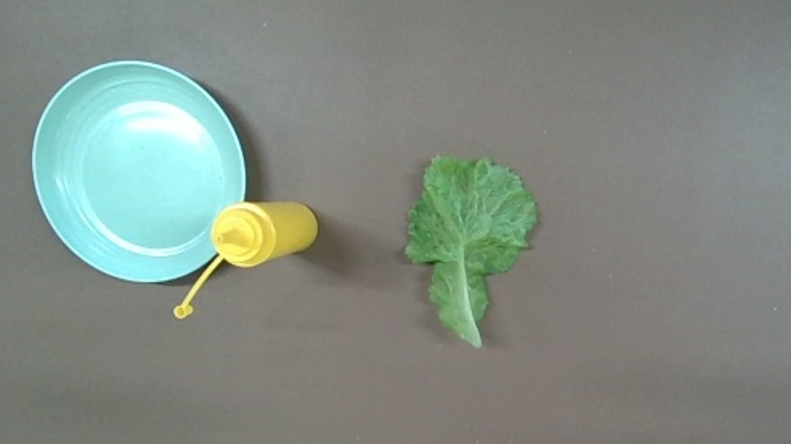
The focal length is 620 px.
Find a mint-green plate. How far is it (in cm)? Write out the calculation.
Location: (137, 151)
Opposite edges: (88, 262), (184, 75)
Apparent size = sqrt((184 - 88)^2 + (262 - 75)^2) = 210 px
True size: about 19.8 cm
Depth = focal length * true size / apparent size = 620 * 19.8 / 210 = 58.5 cm
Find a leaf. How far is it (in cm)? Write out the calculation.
Location: (475, 215)
Opposite edges: (432, 302), (497, 164)
Apparent size = sqrt((497 - 432)^2 + (302 - 164)^2) = 153 px
True size: about 14.1 cm
Depth = focal length * true size / apparent size = 620 * 14.1 / 153 = 57.1 cm
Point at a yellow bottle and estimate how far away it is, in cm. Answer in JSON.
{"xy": [251, 234], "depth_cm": 44.4}
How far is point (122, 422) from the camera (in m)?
0.637
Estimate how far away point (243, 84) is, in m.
0.571
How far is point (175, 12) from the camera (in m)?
0.562
